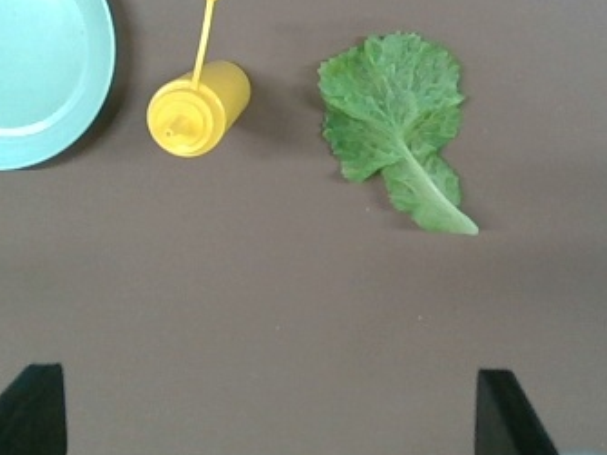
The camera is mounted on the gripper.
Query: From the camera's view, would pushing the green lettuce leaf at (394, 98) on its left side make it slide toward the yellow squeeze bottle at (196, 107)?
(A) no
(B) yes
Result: (A)
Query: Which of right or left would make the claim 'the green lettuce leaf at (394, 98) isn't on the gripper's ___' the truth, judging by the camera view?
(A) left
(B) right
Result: (A)
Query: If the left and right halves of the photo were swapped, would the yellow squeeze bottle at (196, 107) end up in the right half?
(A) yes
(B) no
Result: (A)
